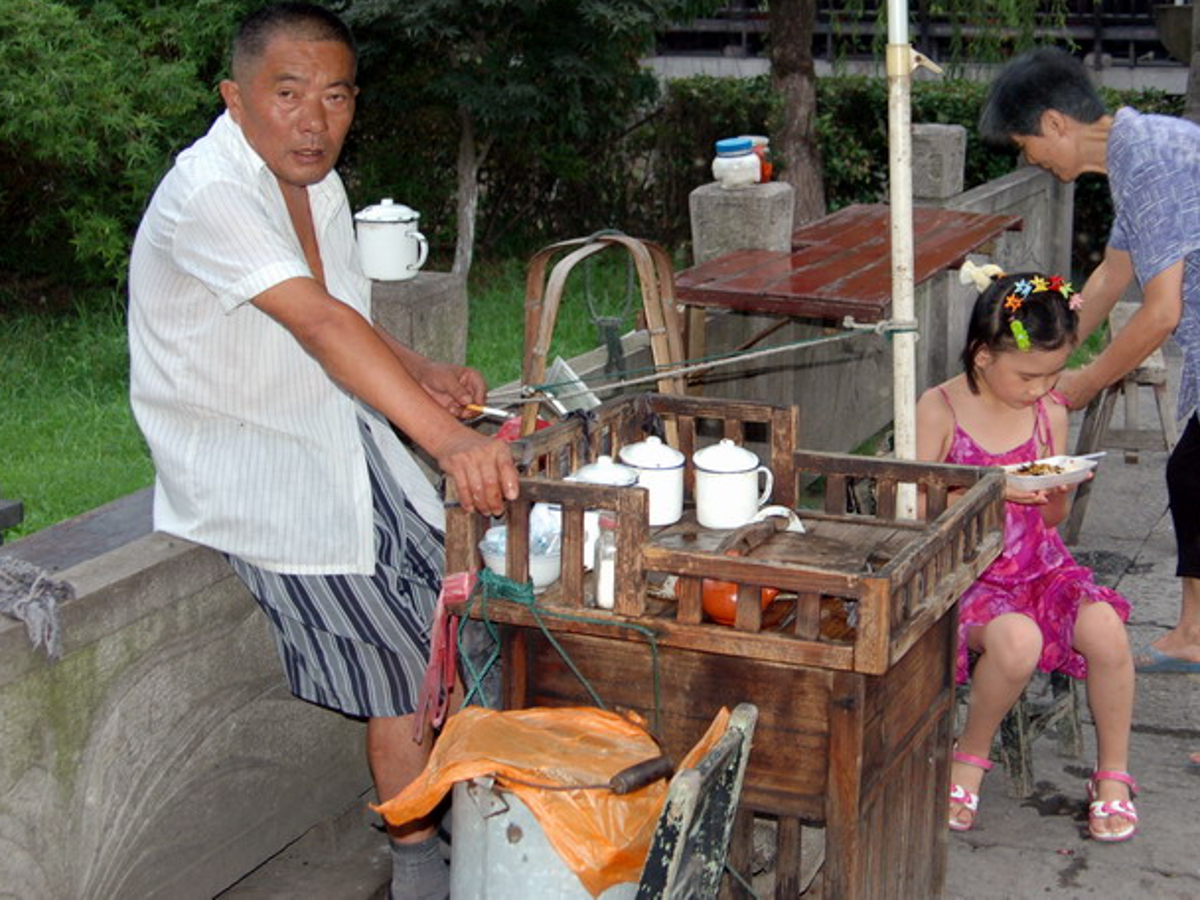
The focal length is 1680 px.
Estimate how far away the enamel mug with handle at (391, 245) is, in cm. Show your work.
Edge pixels: (391, 198), (391, 282)
Real size ≈ 24.3 cm
Size in pixels = 282 − 198 = 84 px
Distance = focal length × real size / size in pixels = 1680 × 24.3 / 84 = 486.0 cm
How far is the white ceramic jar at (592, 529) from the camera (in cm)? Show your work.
Edge pixels: (632, 469), (584, 566)
Real size ≈ 21.2 cm
Size in pixels = √((632 − 584)² + (566 − 469)²) = 108 px
Distance = focal length × real size / size in pixels = 1680 × 21.2 / 108 = 329.8 cm
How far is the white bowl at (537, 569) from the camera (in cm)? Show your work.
Edge pixels: (485, 565), (560, 568)
Real size ≈ 14.4 cm
Size in pixels = √((560 − 485)² + (568 − 565)²) = 75 px
Distance = focal length × real size / size in pixels = 1680 × 14.4 / 75 = 322.6 cm
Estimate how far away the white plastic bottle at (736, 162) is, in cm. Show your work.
Edge pixels: (736, 136), (736, 187)
Real size ≈ 20.5 cm
Size in pixels = 187 − 136 = 51 px
Distance = focal length × real size / size in pixels = 1680 × 20.5 / 51 = 675.3 cm
